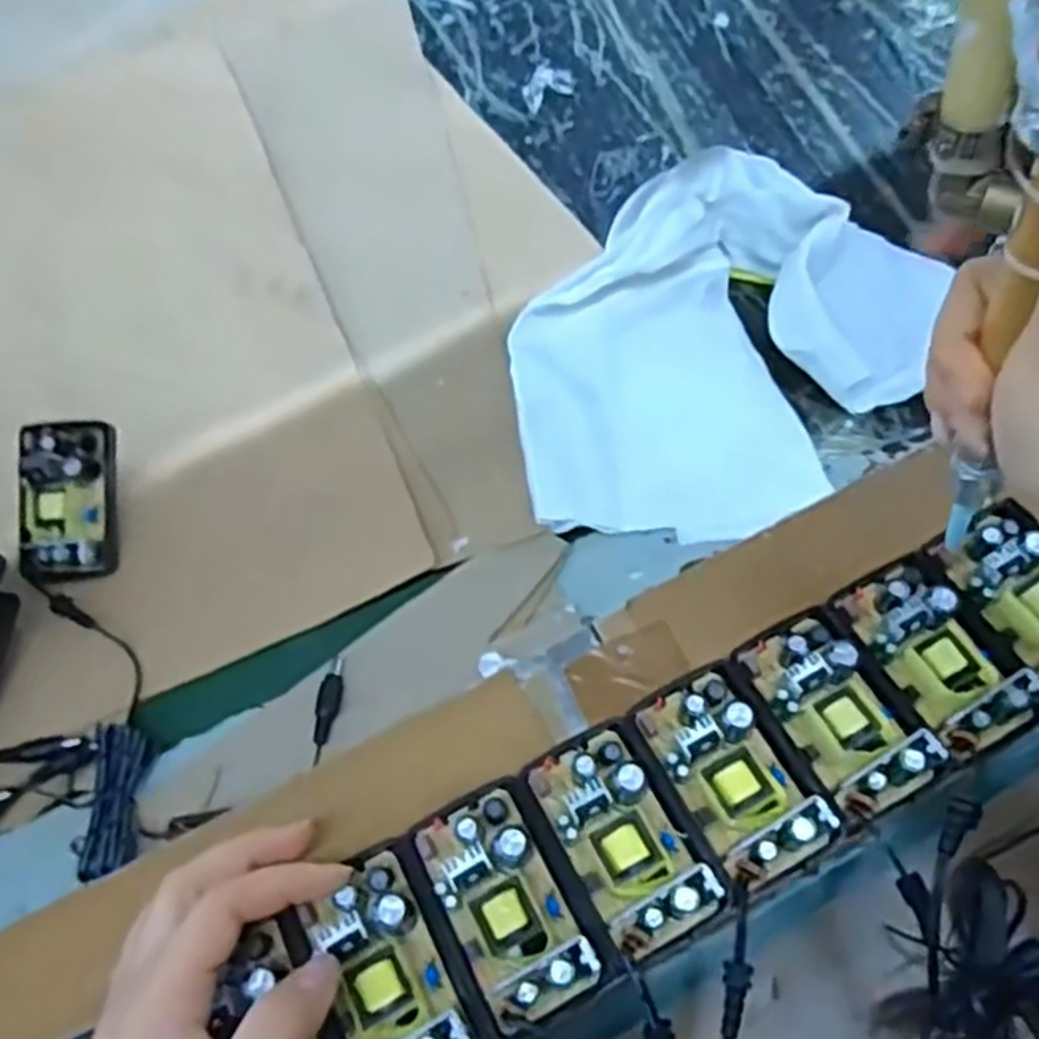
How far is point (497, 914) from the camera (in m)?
0.311
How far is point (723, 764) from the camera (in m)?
0.332
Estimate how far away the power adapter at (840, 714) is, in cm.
35.2
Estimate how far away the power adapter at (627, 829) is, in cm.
33.5
